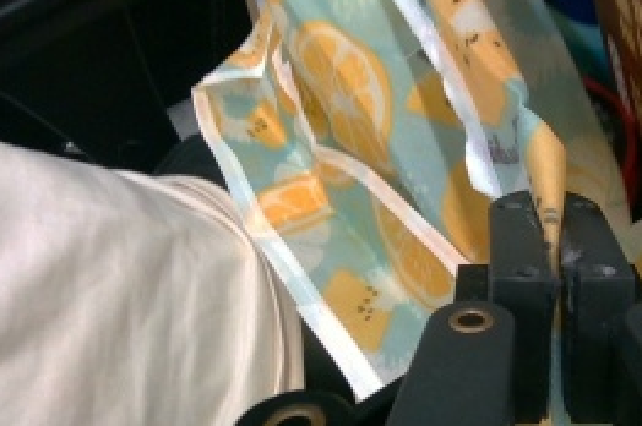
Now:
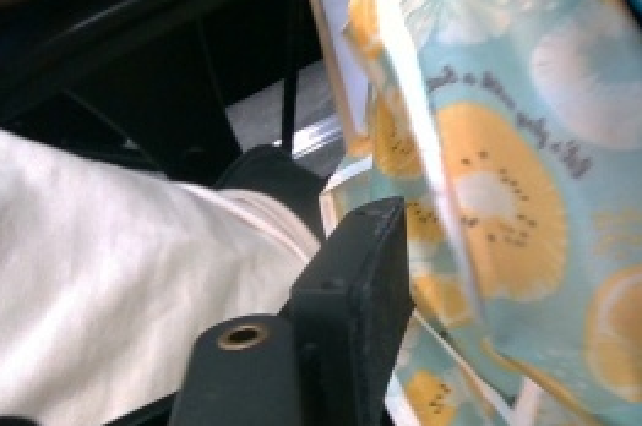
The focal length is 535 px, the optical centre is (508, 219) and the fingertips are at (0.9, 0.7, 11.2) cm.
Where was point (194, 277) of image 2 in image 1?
[125, 251]
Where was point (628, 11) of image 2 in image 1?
out of view
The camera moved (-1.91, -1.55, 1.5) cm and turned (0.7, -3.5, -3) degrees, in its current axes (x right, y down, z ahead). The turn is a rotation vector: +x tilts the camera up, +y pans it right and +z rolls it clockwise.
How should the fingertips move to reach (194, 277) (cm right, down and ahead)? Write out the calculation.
Match in image 1: (125, 251)
Lens distortion: small
With the camera's turn undone = (125, 251) rotated by (-0.7, 3.5, 3) degrees = (171, 238)
Shift in y = 238 - 277 = -39 px
Pixels from centre = 238 - 219 = 19 px
Depth = (focal length * move down - pixels from centre * move ahead) / shift = (535 * (-1.55) - 19 * 1.5) / (-39) = (-829.25 - 28.5) / (-39) = -857.75 / (-39) = 22.0 cm
Right of the camera = (x - centre x) * depth / focal length = (194 - 508) * 22.0 / 535 = -12.9 cm
Down from the camera = (y - centre y) * depth / focal length = (277 - 219) * 22.0 / 535 = 2.4 cm
Offset = (right, down, depth) - fingertips = (-12.9, 2.4, 22.0) - (0.9, 0.7, 11.2) = (-13.8, 1.7, 10.8) cm
Would closing now pinch that exact spot? no
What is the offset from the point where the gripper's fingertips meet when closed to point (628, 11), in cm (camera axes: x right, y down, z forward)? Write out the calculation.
Match in image 1: out of view, so can't triangulate
Estimated depth: about 15.2 cm
Right of the camera = (x - centre x) * depth / focal length = (628 - 508) * 15.2 / 535 = 3.4 cm
Down from the camera = (y - centre y) * depth / focal length = (11 - 219) * 15.2 / 535 = -5.9 cm
Offset = (right, down, depth) - fingertips = (3.4, -5.9, 15.2) - (0.9, 0.7, 11.2) = (2.5, -6.6, 4.0) cm
Would closing now pinch that exact spot? no
